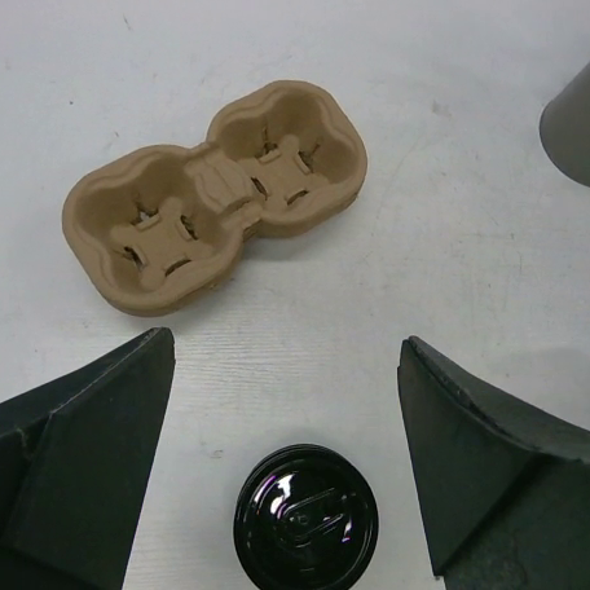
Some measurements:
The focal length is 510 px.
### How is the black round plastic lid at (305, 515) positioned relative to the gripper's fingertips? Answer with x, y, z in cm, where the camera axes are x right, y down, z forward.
(0.8, 12.9, 17.3)

